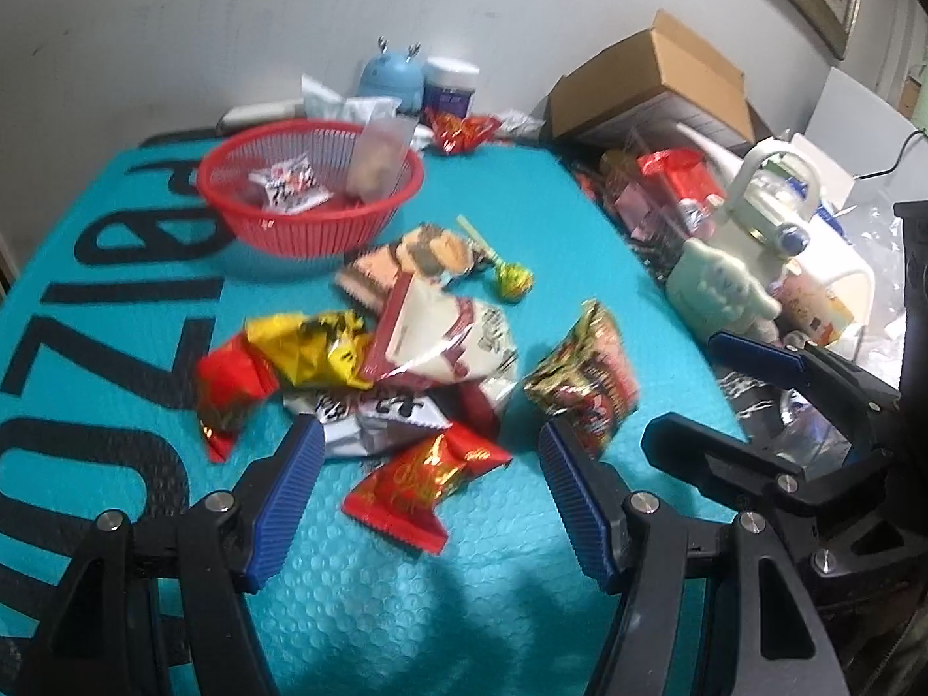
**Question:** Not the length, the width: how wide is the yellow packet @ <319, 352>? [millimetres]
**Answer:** 33mm.

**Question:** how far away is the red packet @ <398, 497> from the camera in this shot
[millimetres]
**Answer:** 167mm.

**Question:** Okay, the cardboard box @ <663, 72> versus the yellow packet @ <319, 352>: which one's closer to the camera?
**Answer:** The yellow packet.

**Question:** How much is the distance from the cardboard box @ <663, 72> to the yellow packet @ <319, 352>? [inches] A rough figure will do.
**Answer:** 18in.

